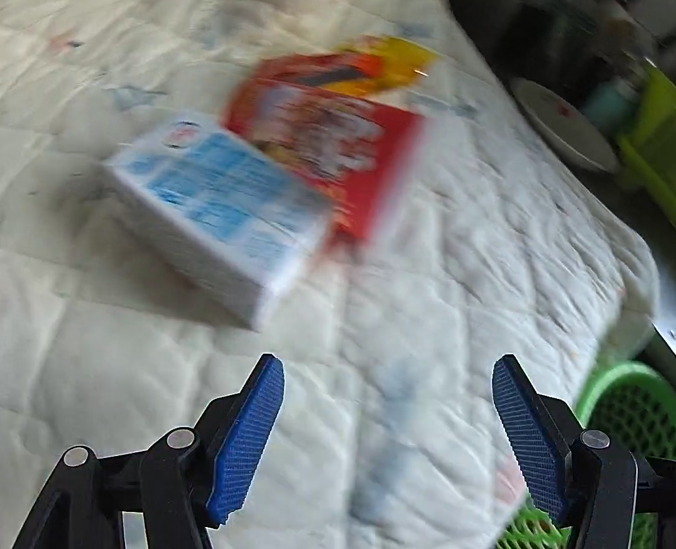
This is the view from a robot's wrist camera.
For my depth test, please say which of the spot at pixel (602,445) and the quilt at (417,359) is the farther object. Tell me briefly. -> The quilt at (417,359), by depth.
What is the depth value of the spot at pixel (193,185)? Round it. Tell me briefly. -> Close to 17 centimeters.
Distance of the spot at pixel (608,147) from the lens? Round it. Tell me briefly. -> Close to 44 centimeters.
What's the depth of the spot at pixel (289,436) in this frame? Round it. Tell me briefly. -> Somewhere near 16 centimeters.
